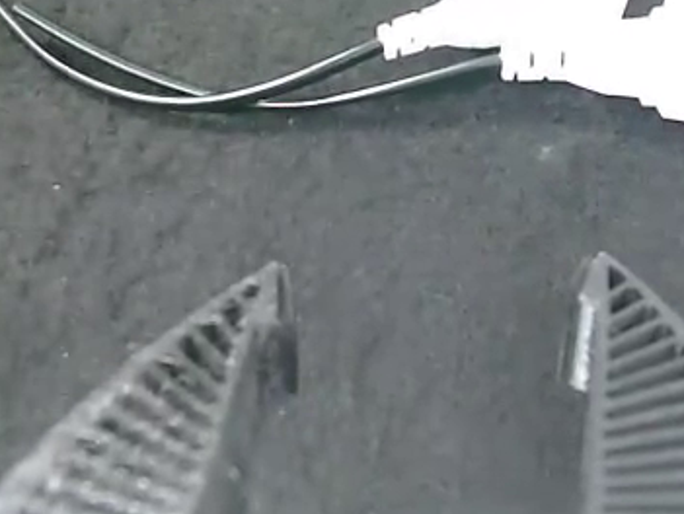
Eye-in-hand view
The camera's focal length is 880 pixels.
**Question:** Which of the two, the surface at x=271, y=100 or the surface at x=131, y=487, is further from the camera?
**Answer:** surface at x=271, y=100

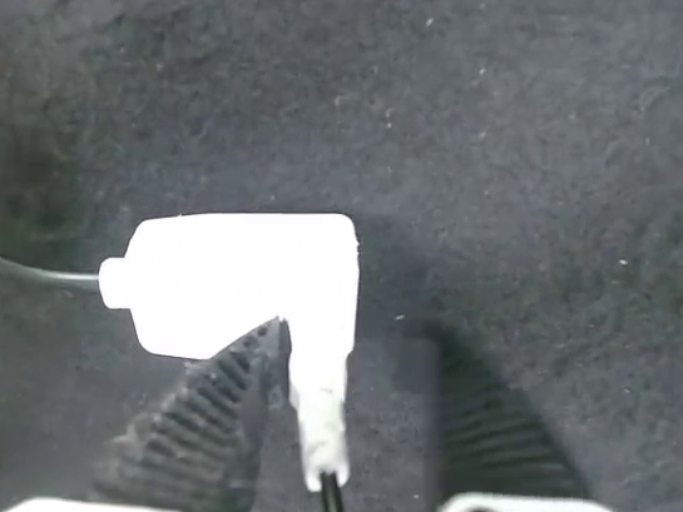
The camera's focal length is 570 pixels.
**Question:** Which of the two, the surface at x=480, y=485 or the surface at x=28, y=204, is further from the camera?
**Answer:** surface at x=28, y=204

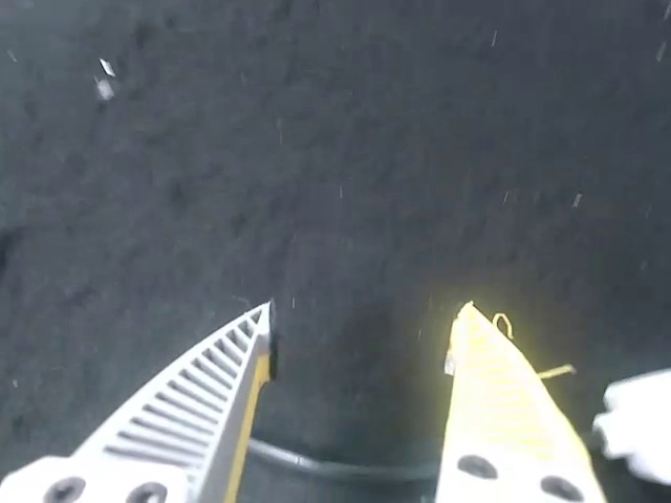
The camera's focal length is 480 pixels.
**Question:** Which of the two, the surface at x=495, y=322 or the surface at x=413, y=37, is further from the camera?
**Answer:** surface at x=413, y=37

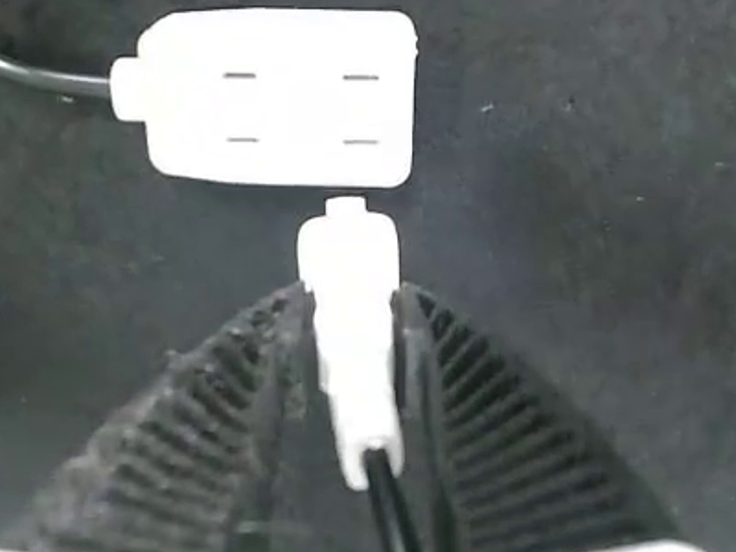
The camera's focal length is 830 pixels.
**Question:** Which of the two, the surface at x=455, y=385 or the surface at x=495, y=541, is further from the camera?
**Answer:** surface at x=455, y=385

